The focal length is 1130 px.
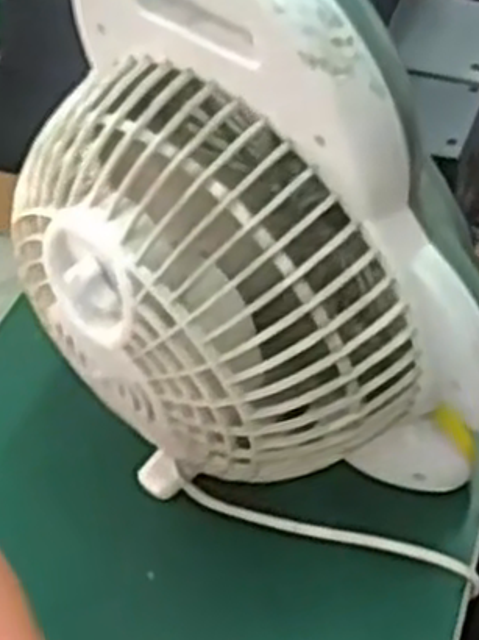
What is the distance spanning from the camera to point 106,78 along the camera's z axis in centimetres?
49.3

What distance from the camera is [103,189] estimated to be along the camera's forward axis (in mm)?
451

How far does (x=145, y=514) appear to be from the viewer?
0.570 metres

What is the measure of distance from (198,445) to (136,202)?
0.110m

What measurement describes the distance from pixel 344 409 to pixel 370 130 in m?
0.123

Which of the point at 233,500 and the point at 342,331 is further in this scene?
the point at 233,500

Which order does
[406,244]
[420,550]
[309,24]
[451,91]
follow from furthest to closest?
[451,91] > [420,550] > [406,244] > [309,24]

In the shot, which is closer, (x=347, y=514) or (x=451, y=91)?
(x=347, y=514)

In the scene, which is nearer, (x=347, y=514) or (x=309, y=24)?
(x=309, y=24)

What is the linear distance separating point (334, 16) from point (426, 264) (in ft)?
0.364

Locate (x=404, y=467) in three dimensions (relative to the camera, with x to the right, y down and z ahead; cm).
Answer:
(8.2, 7.3, 55.8)

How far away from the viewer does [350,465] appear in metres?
0.572

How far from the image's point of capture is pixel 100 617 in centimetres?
52.7

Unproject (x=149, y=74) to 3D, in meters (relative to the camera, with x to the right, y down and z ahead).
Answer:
(-0.038, -0.104, 0.472)

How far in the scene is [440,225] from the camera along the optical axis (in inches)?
18.03

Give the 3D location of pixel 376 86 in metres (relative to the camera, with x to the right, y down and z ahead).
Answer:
(0.049, -0.084, 0.400)

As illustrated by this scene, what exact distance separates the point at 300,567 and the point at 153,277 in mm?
177

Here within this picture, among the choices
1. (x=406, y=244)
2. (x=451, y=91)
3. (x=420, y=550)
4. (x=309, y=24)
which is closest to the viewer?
(x=309, y=24)

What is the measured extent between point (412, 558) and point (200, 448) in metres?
0.125

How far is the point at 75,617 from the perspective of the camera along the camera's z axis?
528mm

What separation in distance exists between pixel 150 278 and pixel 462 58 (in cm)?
31.3

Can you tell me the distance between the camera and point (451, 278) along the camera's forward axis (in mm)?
450

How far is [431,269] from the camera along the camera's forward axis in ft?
1.471
